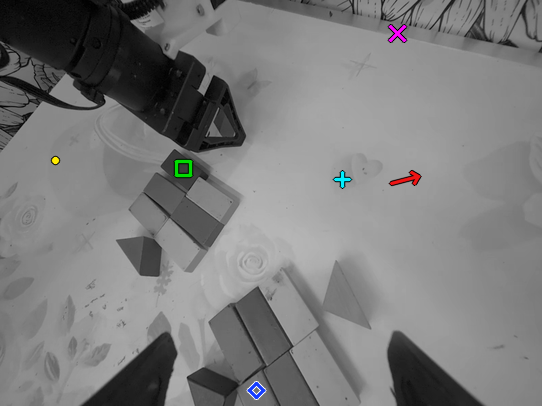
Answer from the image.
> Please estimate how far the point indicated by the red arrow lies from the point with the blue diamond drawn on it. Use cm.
24.4
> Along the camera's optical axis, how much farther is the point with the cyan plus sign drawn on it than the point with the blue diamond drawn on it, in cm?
5.4
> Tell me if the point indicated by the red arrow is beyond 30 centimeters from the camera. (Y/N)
N
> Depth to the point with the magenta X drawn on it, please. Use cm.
29.0
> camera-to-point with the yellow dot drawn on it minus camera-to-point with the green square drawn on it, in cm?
10.0
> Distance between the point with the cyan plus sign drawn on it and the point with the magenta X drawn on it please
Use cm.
19.9
